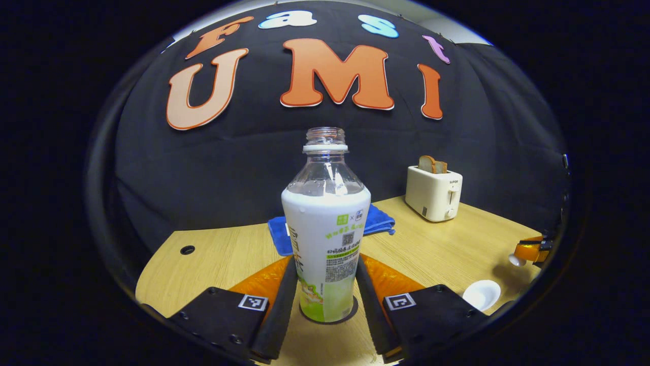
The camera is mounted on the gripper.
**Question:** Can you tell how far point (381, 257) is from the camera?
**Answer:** Approx. 30.7 centimeters

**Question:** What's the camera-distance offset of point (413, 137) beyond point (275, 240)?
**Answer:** Approx. 10.3 centimeters

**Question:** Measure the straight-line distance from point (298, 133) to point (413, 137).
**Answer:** Approx. 38.8 centimeters

